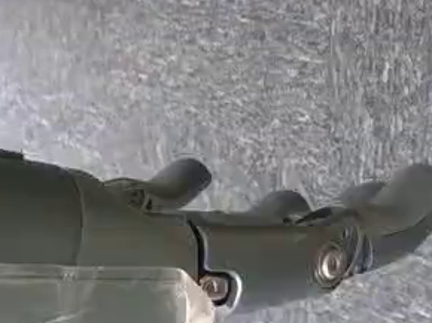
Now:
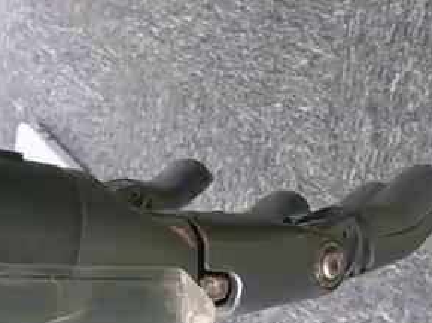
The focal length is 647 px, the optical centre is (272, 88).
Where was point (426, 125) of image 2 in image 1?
[425, 106]
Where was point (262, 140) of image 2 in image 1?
[266, 161]
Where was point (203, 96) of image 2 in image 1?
[200, 131]
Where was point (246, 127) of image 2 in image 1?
[248, 151]
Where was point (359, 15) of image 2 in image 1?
[339, 14]
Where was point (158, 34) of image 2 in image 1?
[147, 80]
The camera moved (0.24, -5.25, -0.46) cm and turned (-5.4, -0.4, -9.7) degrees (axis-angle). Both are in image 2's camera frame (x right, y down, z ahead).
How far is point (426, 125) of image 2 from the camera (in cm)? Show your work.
Match in image 1: (425, 106)
Lens distortion: small
Corrected for the turn = (425, 106) rotated by (5.4, 0.4, 9.7) degrees = (430, 71)
Parallax in y = 71 - 125 = -54 px
Pixels from centre = 71 - 88 = -17 px
Depth = (focal length · move down - pixels from centre · move ahead) / parallax = (647 · (-5.25) - (-17) · (-0.46)) / (-54) = (-3396.75 - 7.82) / (-54) = -3404.57 / (-54) = 63.0 cm
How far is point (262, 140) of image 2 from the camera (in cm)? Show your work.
Match in image 1: (266, 161)
Lens distortion: small
Corrected for the turn = (266, 161) rotated by (5.4, 0.4, 9.7) degrees = (264, 98)
Parallax in y = 98 - 140 = -42 px
Pixels from centre = 98 - 88 = 10 px
Depth = (focal length · move down - pixels from centre · move ahead) / parallax = (647 · (-5.25) - 10 · (-0.46)) / (-42) = (-3396.75 - (-4.6)) / (-42) = -3392.15 / (-42) = 80.8 cm
